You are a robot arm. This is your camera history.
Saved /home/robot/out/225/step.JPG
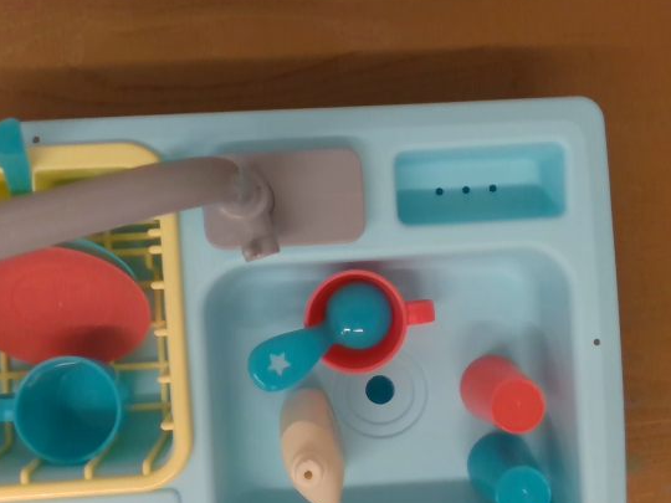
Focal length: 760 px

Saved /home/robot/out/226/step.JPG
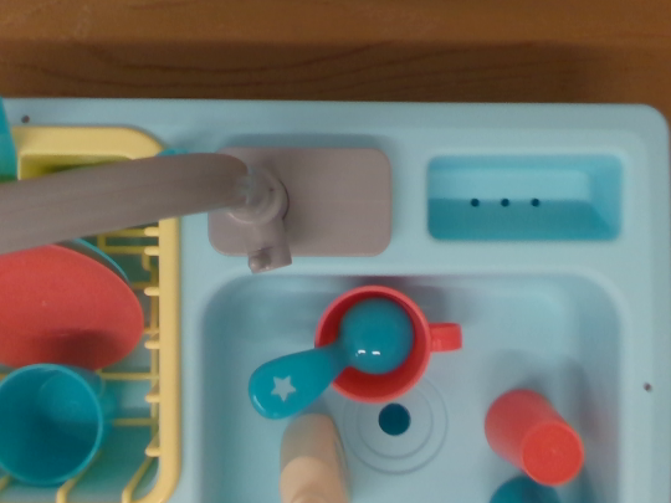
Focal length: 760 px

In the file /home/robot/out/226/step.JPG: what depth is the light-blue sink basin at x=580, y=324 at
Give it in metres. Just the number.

0.407

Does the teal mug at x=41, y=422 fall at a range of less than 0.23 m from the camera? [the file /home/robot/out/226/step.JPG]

No

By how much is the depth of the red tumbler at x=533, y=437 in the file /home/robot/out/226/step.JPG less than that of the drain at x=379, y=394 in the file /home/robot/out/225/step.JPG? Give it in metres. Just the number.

0.106

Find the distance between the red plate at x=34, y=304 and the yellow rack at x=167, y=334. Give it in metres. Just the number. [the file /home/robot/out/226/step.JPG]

0.083

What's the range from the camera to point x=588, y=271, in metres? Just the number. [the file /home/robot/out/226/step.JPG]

0.362

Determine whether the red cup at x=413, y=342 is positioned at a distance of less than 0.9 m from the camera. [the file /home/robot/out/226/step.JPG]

Yes

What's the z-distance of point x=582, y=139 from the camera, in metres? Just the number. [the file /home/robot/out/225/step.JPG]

0.418

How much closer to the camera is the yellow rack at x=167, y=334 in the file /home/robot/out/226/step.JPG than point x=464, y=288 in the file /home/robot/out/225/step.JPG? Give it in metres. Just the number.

0.119

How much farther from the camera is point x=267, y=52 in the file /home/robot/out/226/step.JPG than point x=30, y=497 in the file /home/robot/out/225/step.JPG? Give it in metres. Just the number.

0.068

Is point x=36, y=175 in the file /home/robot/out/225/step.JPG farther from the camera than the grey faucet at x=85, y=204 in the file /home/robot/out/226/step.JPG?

Yes

